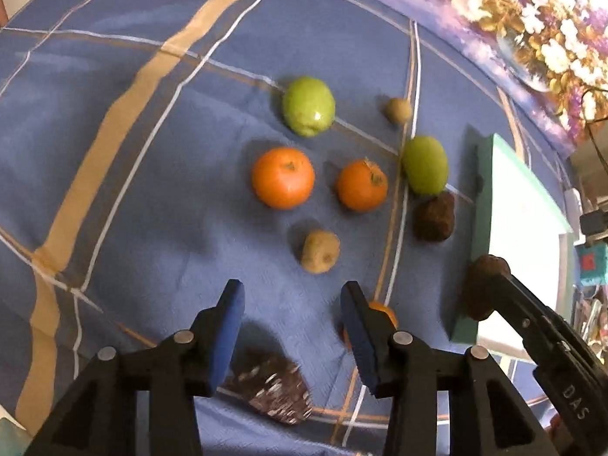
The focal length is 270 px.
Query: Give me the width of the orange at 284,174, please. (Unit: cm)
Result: That'd be about 4.0cm.
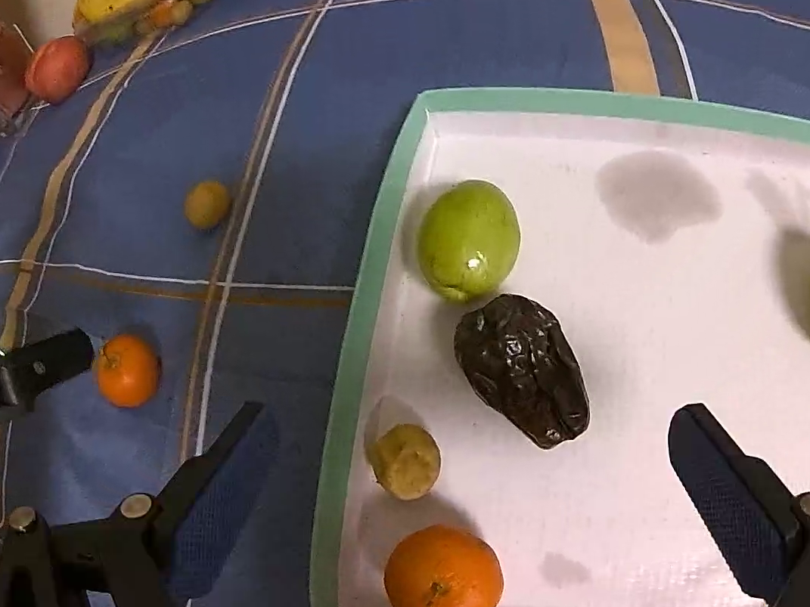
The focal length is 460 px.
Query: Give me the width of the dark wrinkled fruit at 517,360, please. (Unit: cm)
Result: That'd be about 3.4cm.
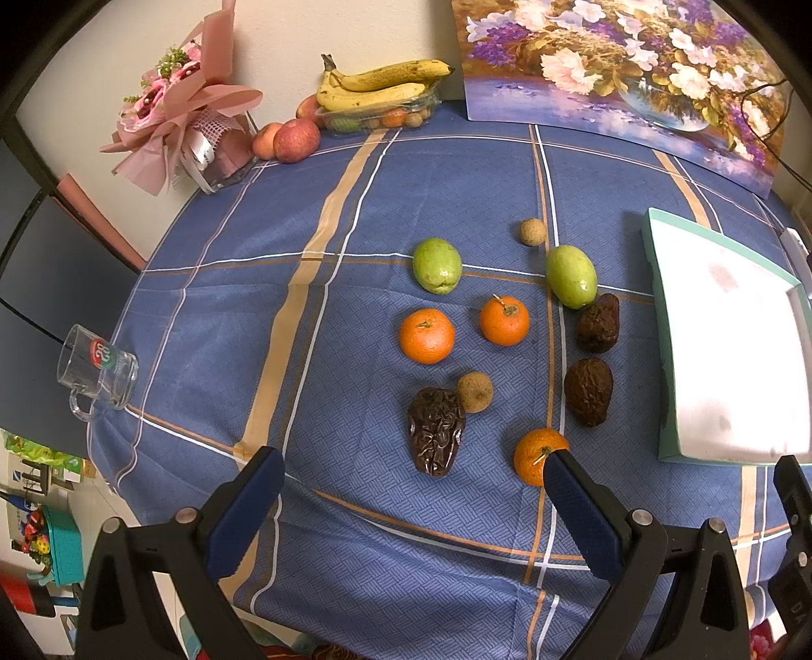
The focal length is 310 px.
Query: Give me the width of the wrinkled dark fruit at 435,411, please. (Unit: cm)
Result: That'd be about 3.3cm.
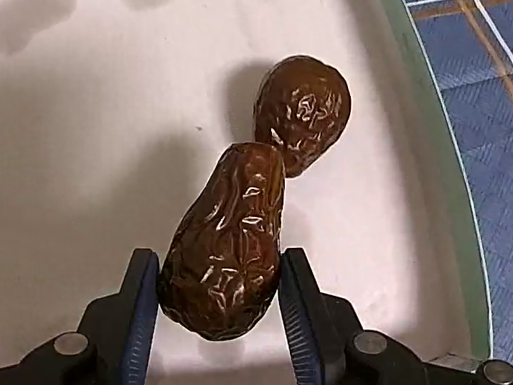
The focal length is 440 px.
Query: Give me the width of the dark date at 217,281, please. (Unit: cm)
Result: That'd be about 2.7cm.
